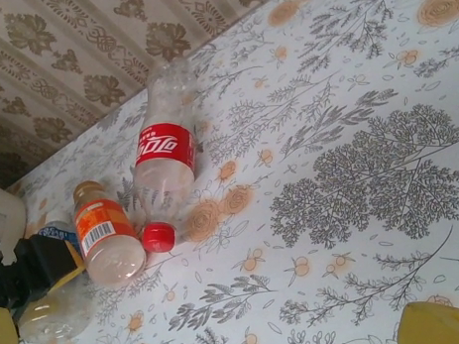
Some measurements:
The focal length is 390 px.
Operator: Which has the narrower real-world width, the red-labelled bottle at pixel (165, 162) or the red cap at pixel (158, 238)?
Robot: the red cap
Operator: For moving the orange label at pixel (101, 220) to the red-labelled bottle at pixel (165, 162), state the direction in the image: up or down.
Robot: up
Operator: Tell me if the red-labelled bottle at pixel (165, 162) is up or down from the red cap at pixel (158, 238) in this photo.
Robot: up
